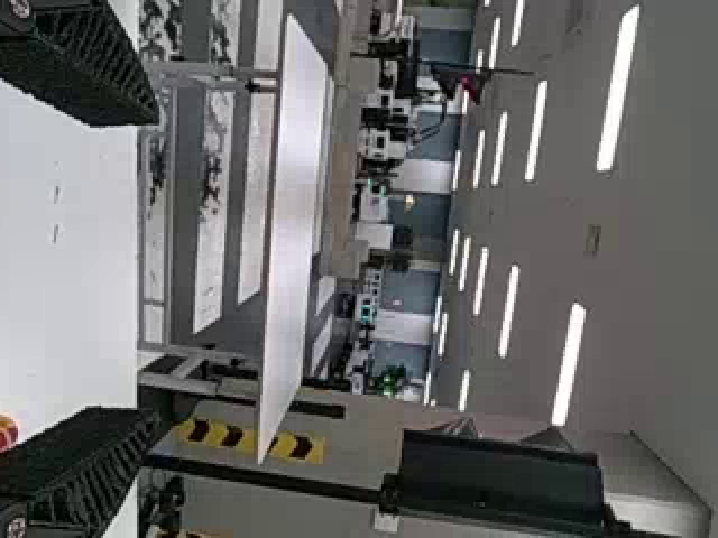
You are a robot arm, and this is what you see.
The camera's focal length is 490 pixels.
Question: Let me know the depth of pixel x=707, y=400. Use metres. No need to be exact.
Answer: 2.5 meters.

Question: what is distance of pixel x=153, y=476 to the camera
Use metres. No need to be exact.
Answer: 2.4 meters.

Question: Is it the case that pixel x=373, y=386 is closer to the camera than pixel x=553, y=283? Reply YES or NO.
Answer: NO.

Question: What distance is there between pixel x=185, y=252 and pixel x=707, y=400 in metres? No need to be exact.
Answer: 2.8 meters.

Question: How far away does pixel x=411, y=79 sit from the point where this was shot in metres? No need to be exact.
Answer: 9.9 meters.

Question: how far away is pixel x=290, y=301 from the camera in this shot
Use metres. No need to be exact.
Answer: 1.5 meters.

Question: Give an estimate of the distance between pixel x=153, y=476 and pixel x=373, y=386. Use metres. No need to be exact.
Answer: 9.6 meters.

